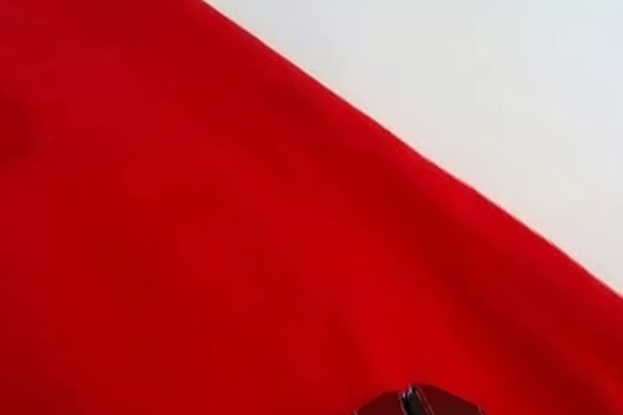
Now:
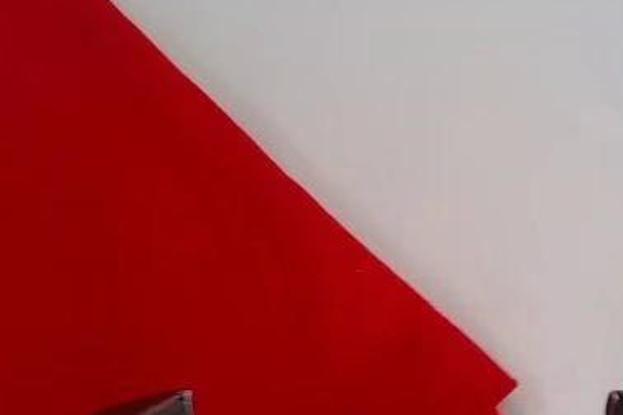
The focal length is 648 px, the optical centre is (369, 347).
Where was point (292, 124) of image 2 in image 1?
[519, 215]
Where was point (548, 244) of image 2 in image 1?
out of view
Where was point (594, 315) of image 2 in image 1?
out of view
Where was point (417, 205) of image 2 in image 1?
out of view
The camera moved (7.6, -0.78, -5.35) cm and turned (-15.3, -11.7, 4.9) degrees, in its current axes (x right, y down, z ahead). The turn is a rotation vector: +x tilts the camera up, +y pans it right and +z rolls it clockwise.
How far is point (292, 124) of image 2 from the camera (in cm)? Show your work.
Same point in image 1: (519, 215)
Lens distortion: small
Without the rotation = (519, 215) rotated by (15.3, 11.7, -4.9) degrees = (670, -21)
Shift in x = 670 - 292 = 378 px
Pixels from centre = 670 - 369 = 301 px
Depth = (focal length * move right - pixels from centre * move ahead) / shift = (648 * 7.6 - 301 * (-5.35)) / 378 = (4924.8 - (-1610.35)) / 378 = 6535.15 / 378 = 17.3 cm
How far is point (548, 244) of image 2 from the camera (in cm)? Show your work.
Same point in image 1: out of view, so can't triangulate
Depth by eye ~ 15.1 cm
